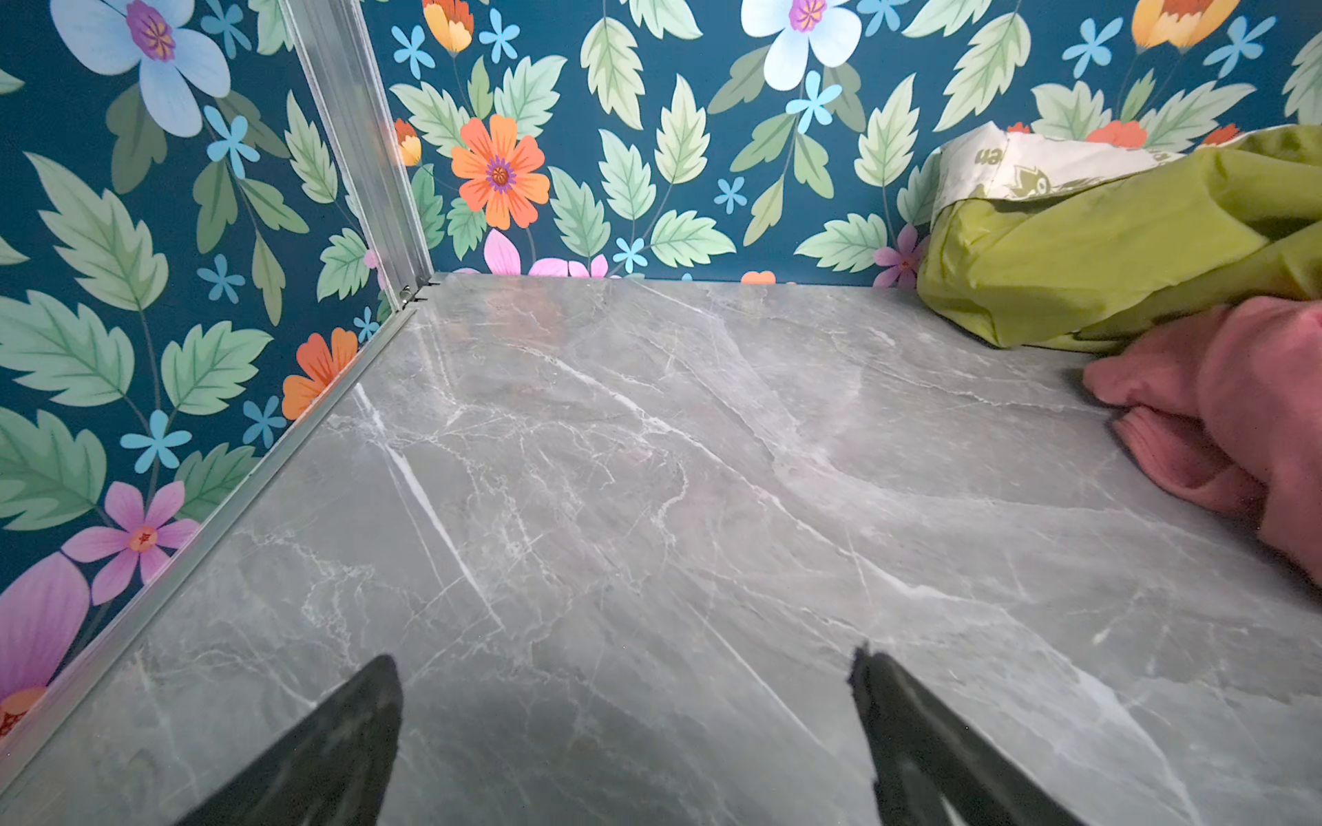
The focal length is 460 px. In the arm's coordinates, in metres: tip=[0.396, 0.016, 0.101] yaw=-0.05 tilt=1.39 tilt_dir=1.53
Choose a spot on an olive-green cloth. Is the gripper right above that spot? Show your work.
Olive-green cloth: at (1062, 273)
Spot straight below the gripper: (637, 819)
Offset right in the image ≈ 0.251 m
Offset up in the image ≈ 0.214 m
Image right, in the arm's axes = (cos(yaw), sin(yaw)) = (cos(-0.05), sin(-0.05)) = (0.999, -0.050)
Image up, in the arm's axes = (-sin(yaw), cos(yaw)) = (0.050, 0.999)
Move = offset right × image right + offset up × image up = 0.251 × (0.999, -0.050) + 0.214 × (0.050, 0.999) = (0.261, 0.201) m
New position = tip + move = (0.396, 0.016) + (0.261, 0.201) = (0.657, 0.217) m
Length of the move = √(0.261² + 0.201²) = 0.329 m
Lined up (within 0.02 m)? 0.329 ≥ 0.02, so no
